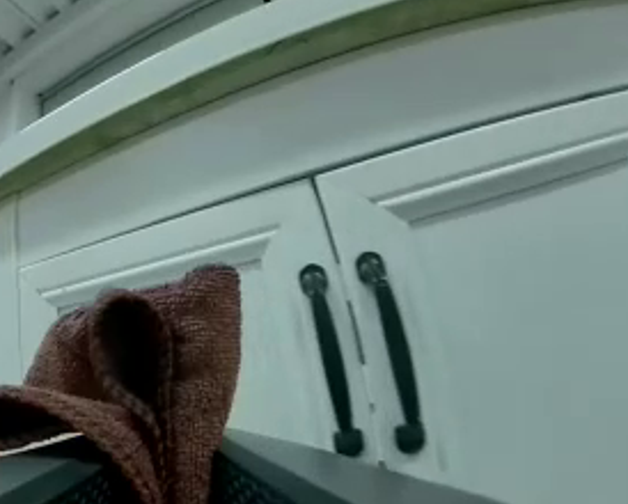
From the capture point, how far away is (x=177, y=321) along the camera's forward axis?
0.289ft

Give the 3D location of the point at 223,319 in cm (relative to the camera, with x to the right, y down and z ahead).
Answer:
(-2.5, 1.9, 9.4)

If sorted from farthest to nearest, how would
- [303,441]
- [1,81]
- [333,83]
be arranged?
[1,81] > [333,83] > [303,441]

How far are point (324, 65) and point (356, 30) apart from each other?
1.45 inches

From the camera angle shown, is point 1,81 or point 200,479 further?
point 1,81

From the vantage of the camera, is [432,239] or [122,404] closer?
[122,404]

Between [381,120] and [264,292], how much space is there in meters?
0.151

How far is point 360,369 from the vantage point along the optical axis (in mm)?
222

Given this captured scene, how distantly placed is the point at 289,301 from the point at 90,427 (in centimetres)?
17.7

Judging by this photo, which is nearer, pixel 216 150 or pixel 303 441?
pixel 303 441

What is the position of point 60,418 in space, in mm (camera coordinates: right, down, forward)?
(-58, 42, 63)

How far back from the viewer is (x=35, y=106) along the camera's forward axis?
5.964 ft

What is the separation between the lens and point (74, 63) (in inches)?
70.90

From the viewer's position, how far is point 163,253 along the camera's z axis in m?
0.249

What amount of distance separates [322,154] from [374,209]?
0.181 feet

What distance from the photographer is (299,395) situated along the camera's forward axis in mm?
223

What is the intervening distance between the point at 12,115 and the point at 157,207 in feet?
8.176

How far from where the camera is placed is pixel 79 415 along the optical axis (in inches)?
2.53

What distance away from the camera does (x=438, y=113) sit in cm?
25.7

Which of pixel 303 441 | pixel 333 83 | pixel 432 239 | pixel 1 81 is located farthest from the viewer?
pixel 1 81

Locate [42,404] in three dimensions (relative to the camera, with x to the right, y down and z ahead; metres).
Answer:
(-0.062, 0.038, 0.061)

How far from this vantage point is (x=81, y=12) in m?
1.589

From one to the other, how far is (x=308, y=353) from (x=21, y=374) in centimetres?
26.2
